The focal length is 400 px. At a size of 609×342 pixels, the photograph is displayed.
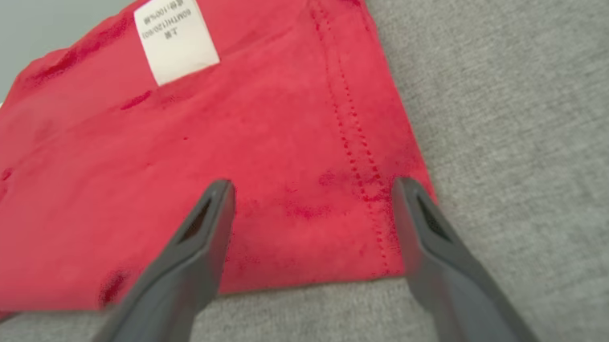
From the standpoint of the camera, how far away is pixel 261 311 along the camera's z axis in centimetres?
10.6

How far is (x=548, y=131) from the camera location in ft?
0.311

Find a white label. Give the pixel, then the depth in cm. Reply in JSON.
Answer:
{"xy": [177, 33], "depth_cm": 15.3}

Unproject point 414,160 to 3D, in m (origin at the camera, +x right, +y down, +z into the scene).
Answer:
(0.029, -0.003, 0.105)

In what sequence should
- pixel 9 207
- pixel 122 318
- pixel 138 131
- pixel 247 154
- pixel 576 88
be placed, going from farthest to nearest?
pixel 9 207
pixel 138 131
pixel 247 154
pixel 576 88
pixel 122 318

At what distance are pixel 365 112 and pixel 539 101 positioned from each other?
4.4 centimetres

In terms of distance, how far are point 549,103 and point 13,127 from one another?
0.876ft

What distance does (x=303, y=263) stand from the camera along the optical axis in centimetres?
10.5

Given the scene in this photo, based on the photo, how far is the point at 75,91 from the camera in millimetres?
213

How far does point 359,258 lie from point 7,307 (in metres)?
0.142

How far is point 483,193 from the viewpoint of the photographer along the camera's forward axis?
0.095m

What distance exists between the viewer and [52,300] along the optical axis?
0.460 ft

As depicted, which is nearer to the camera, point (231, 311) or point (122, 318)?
point (122, 318)

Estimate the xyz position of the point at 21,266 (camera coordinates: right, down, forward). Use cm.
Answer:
(-11.2, 3.8, 15.4)

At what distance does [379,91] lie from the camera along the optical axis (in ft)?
0.382

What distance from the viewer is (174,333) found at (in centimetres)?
7.1

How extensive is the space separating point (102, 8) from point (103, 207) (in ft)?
1.888

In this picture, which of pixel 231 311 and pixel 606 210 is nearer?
pixel 606 210
